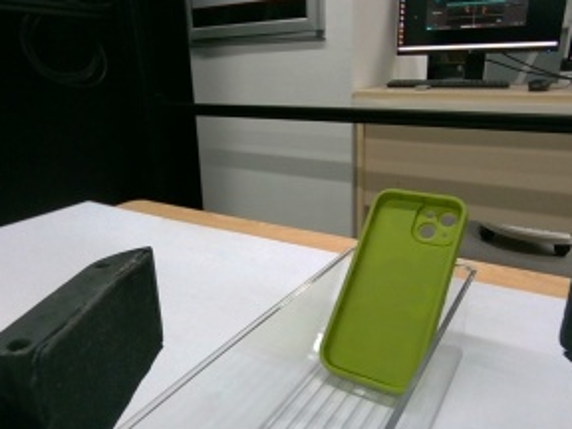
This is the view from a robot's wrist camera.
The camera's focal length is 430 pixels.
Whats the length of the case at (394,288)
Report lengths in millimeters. 152 millimeters.
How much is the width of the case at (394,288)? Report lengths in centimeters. 7.5 centimeters.
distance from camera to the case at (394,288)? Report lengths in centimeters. 32.0 centimeters.
